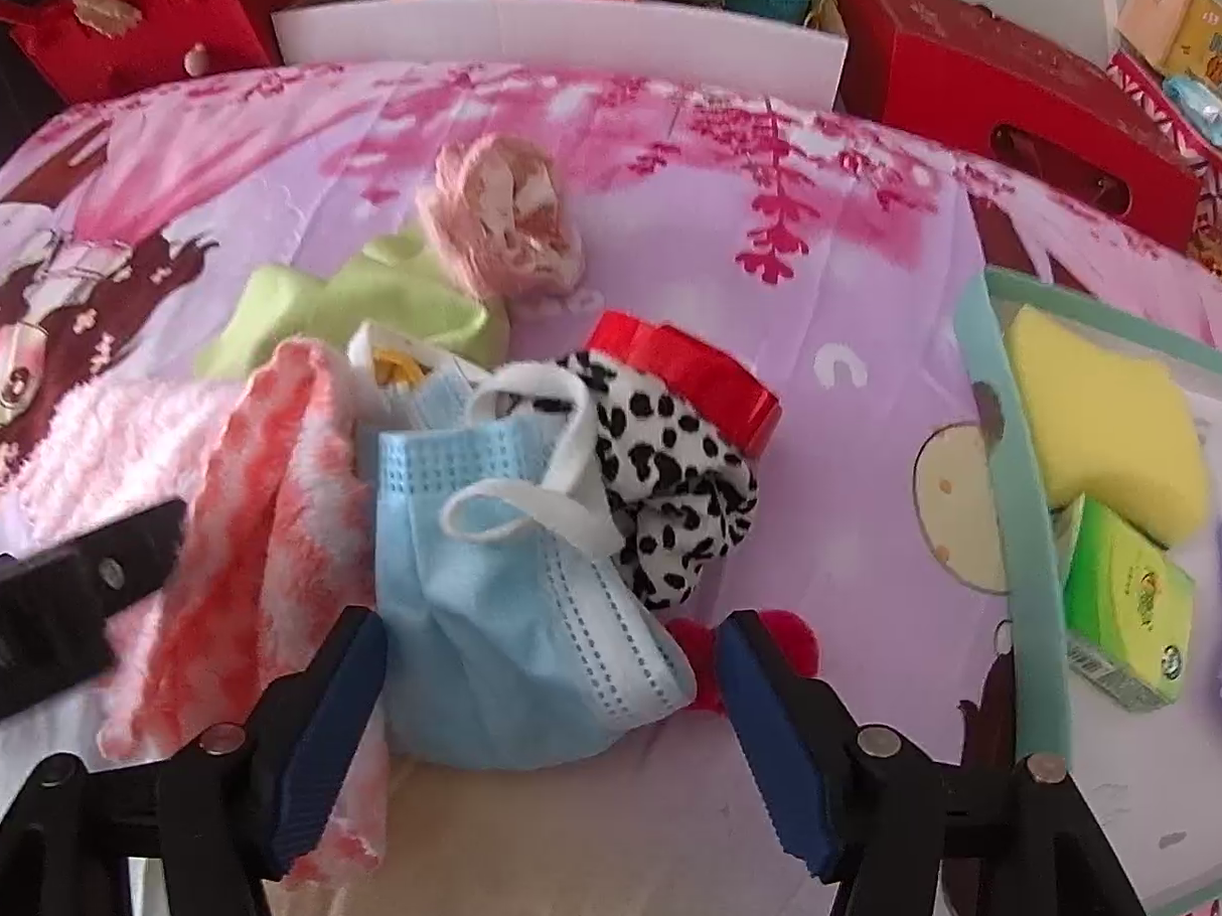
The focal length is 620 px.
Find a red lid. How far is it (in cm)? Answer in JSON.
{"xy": [685, 368], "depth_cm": 14.0}
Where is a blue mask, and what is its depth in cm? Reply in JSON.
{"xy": [504, 580], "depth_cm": 10.8}
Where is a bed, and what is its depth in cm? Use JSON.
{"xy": [887, 248], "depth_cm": 23.2}
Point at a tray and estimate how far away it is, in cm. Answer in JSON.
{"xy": [1028, 550], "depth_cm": 14.0}
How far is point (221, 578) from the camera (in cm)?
11.9
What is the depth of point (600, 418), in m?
0.118
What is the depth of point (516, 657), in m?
0.108
